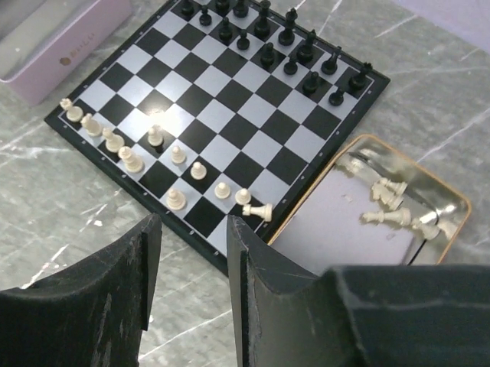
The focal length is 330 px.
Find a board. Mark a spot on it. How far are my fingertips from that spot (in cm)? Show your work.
Where the fingertips would meet: pixel (192, 223), depth ~ 14.9 cm
Board: pixel (178, 82), depth ~ 38.6 cm
Ahead = object depth - fingertip depth = 38.6 - 14.9 = 23.7 cm
Right of the fingertips ~ -2.6 cm
Down from the fingertips ~ -13.5 cm
Total distance = sqrt(ahead**2 + right**2 + down**2) = sqrt(23.7**2 + (-2.6)**2 + (-13.5)**2) = 27.4 cm
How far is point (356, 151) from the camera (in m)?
0.346
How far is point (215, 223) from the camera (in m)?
0.332
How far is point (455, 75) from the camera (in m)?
0.385
